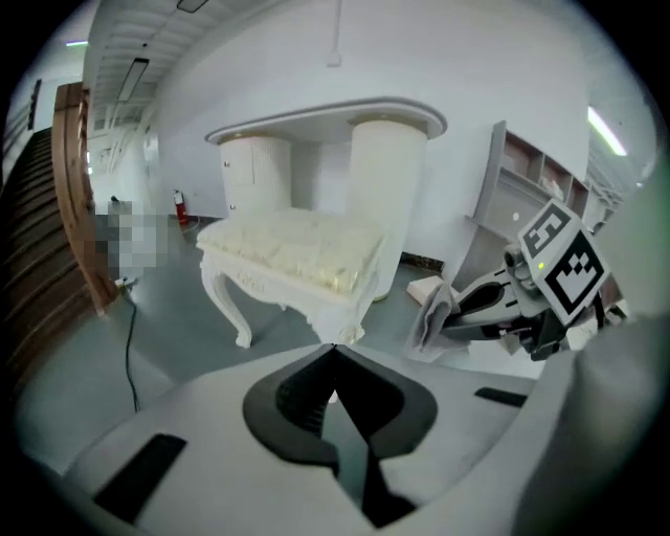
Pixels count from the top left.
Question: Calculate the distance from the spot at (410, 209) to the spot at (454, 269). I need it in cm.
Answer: 78

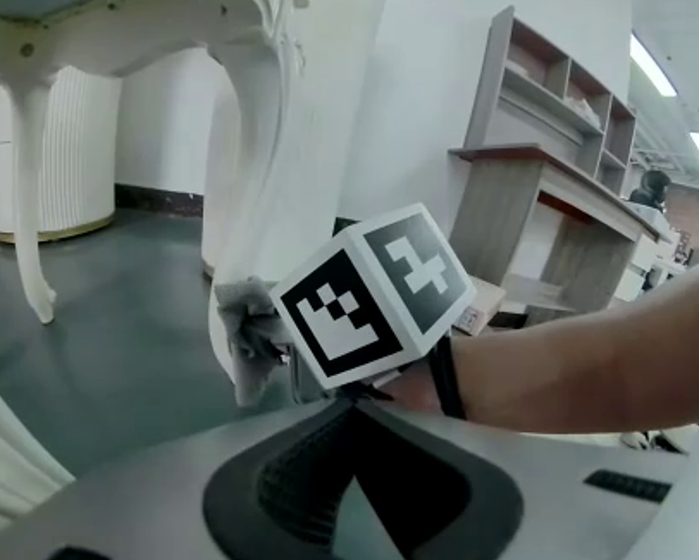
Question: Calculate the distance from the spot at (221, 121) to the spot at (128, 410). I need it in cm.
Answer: 45

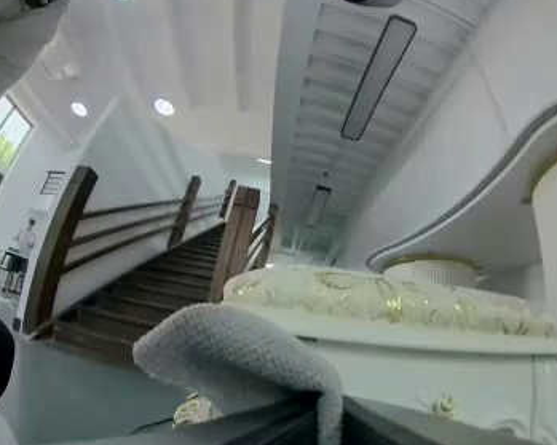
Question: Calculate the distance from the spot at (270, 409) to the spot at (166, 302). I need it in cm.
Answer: 245

